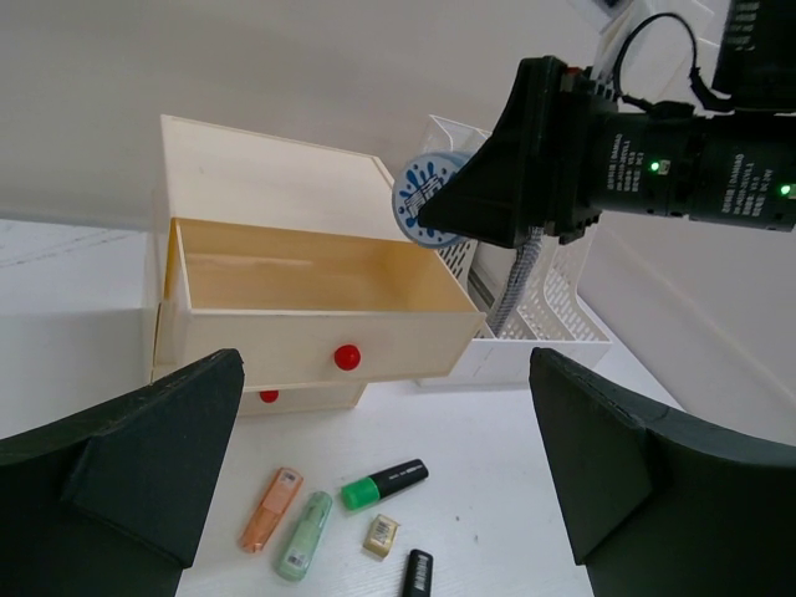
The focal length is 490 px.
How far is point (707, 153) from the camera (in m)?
0.239
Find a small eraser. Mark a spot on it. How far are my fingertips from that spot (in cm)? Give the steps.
Where the fingertips would meet: at (382, 358), depth ≈ 14.9 cm
Small eraser: at (382, 531), depth ≈ 46.4 cm
Forward = object depth − fingertip depth = 46.4 − 14.9 = 31.5 cm
Right of the fingertips ≈ -1.2 cm
Down from the fingertips ≈ 20.1 cm
Straight-line distance = √(forward² + right² + down²) = √(31.5² + (-1.2)² + 20.1²) = 37.4 cm
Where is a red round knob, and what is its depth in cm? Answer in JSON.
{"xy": [346, 355], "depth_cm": 34.8}
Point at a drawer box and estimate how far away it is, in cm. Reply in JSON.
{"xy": [289, 266], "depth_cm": 43.4}
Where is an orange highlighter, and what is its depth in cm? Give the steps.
Pixel: (286, 484)
Edges: (246, 551), (294, 470)
Span in pixels = √((294 − 246)² + (551 − 470)²) = 94 px
Real span ≈ 8.3 cm
Depth = focal length × real span / span in pixels = 490 × 8.3 / 94 = 43.3 cm
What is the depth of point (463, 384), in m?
0.690
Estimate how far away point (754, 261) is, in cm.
78.3
